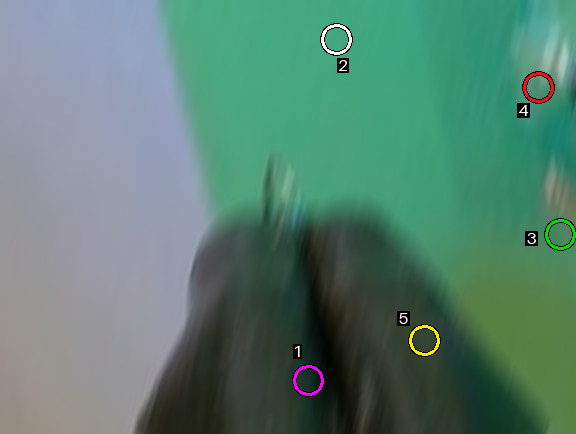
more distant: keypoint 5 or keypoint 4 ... Keypoint 4.
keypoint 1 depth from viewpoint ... 0.066m.
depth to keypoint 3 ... 0.133m.
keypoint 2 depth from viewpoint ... 0.154m.
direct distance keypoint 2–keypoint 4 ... 0.042m.
